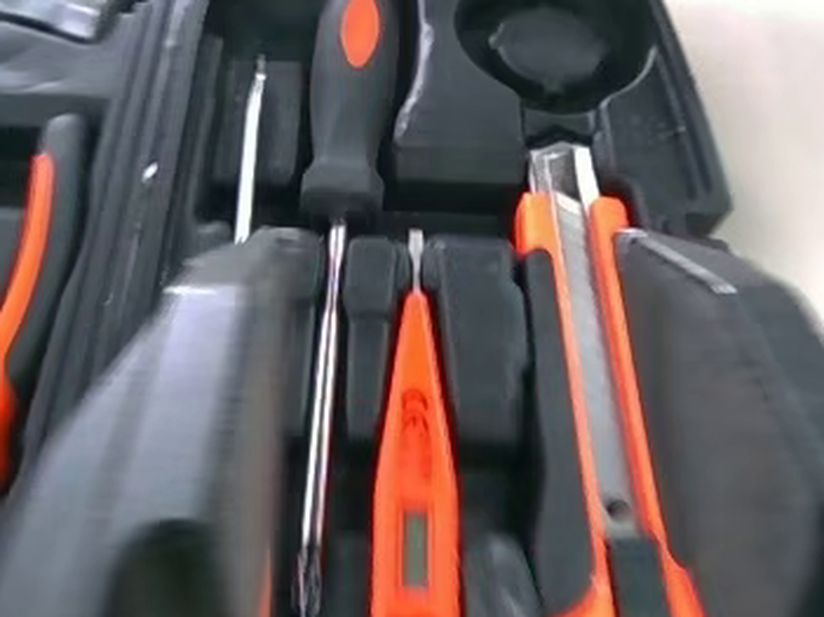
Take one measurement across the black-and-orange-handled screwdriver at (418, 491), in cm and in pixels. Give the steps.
True span ≈ 1.8 cm
Edges: (374, 491), (458, 491)
Span in the image = 458 − 374 = 84 px
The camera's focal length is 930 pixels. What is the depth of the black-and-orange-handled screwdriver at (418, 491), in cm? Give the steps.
Distance from the camera = focal length × true span / span in the image = 930 × 1.8 / 84 = 19.9 cm
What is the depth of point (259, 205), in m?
0.240
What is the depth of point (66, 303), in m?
0.209
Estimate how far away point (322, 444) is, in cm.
20.1
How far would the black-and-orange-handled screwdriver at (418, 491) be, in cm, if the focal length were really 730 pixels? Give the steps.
Distance from the camera = focal length × true span / span in the image = 730 × 1.8 / 84 = 15.6 cm
